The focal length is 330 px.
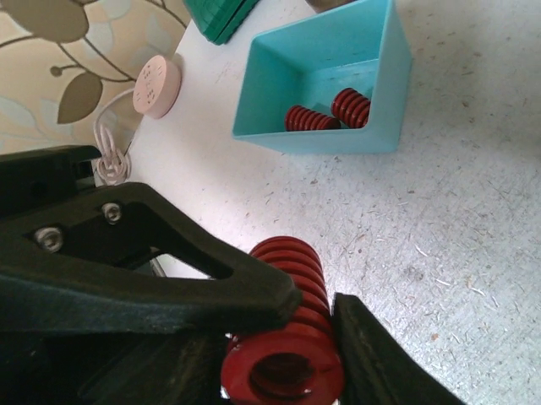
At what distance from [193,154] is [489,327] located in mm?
390

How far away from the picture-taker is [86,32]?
0.553 metres

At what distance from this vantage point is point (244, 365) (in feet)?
0.256

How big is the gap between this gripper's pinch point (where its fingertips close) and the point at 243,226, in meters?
0.287

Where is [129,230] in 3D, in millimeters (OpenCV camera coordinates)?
(-44, 9, 104)

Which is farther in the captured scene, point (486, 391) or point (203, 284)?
point (486, 391)

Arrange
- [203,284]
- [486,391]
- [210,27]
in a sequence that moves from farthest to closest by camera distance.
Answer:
[210,27]
[486,391]
[203,284]

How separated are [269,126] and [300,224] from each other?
0.103m

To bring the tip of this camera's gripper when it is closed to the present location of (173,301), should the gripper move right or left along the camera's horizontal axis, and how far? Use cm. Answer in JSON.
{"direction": "left", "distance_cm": 2.0}

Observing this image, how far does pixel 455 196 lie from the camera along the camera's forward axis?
247 mm

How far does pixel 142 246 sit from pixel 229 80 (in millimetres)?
384

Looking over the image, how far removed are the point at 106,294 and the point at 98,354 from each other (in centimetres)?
7.0

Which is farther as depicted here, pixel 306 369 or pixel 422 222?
pixel 422 222

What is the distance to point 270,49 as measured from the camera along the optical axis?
326 millimetres

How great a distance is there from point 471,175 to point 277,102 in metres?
0.190

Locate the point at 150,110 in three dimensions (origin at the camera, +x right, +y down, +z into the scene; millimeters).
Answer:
(-192, -150, 537)

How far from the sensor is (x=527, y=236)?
215mm

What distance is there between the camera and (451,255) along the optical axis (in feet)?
0.791

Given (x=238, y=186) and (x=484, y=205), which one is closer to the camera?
(x=484, y=205)

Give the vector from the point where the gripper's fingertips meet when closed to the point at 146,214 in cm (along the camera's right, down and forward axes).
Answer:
(-4.0, -2.9, 0.9)

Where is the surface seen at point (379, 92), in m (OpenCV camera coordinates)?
(0.080, -0.078, 0.234)

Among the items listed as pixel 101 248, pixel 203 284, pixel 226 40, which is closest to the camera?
pixel 203 284

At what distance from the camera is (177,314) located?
0.222ft

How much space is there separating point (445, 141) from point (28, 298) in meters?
0.278

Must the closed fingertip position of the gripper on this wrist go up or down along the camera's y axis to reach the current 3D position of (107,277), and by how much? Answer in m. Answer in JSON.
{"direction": "up", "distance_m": 0.017}

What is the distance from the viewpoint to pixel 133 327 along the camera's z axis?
6.9 cm

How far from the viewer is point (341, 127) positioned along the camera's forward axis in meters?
0.304
